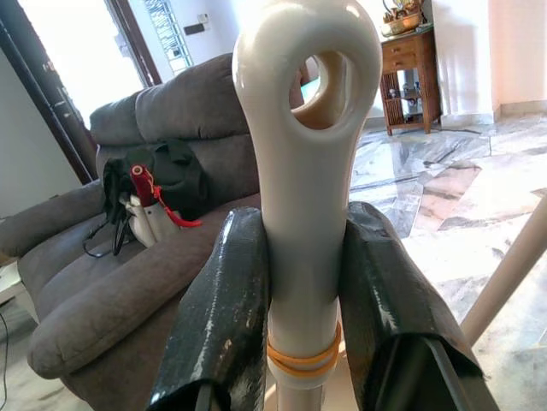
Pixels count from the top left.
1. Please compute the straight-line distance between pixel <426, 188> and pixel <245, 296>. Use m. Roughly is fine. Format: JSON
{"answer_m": 1.69}
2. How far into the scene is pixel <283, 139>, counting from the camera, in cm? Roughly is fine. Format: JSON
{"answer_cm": 7}
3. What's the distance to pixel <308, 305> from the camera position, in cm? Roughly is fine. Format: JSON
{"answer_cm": 9}
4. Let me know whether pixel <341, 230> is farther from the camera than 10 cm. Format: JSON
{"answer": false}
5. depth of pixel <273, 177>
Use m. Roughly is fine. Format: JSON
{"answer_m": 0.07}
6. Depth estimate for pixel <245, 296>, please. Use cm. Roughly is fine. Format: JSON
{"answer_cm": 6}
